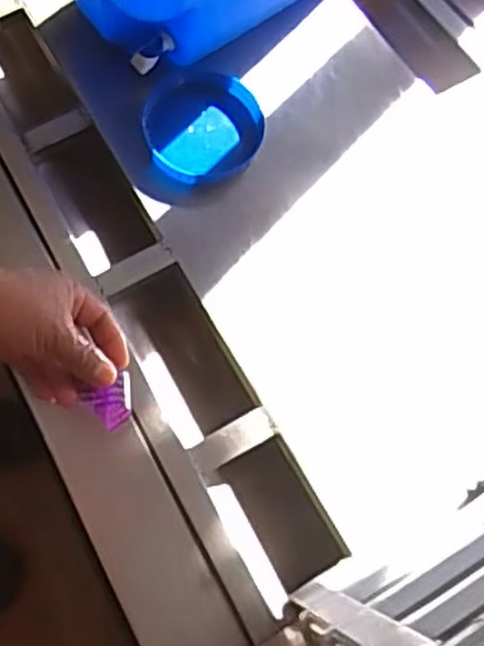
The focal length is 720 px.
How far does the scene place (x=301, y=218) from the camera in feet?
2.46

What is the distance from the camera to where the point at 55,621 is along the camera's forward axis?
1228mm

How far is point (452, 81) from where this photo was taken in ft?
2.72

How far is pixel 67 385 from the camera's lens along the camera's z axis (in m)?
0.51

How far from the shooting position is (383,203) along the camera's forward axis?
31.55 inches

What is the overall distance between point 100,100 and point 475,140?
1.365 ft

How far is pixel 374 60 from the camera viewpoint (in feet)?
2.66

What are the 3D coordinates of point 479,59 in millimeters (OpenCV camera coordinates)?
(273, -309, 852)

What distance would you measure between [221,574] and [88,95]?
0.50 meters

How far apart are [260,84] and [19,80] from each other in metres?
0.29

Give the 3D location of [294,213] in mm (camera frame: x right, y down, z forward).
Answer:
(51, -114, 742)

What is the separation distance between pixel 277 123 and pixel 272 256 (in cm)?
16.2

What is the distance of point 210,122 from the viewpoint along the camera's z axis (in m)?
0.75

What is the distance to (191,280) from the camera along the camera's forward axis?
703 mm

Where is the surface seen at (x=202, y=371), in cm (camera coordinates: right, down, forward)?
(-4.3, 4.3, 74.4)

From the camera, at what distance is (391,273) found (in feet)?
2.65

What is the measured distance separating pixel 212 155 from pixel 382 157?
18.4cm
